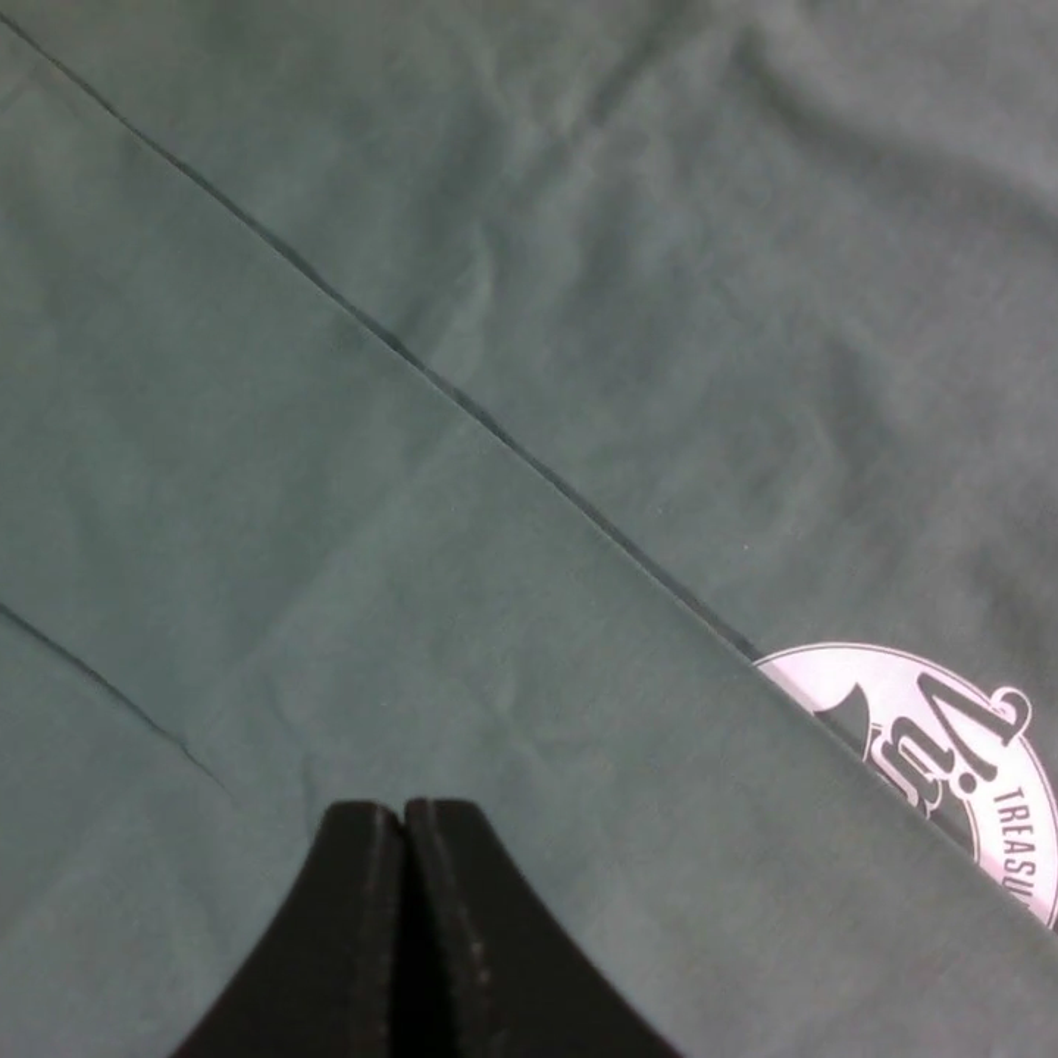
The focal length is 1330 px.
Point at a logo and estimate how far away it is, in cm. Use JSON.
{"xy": [935, 732], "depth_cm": 28.7}
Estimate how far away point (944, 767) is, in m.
0.285
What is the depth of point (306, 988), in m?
0.084
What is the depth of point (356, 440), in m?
0.322
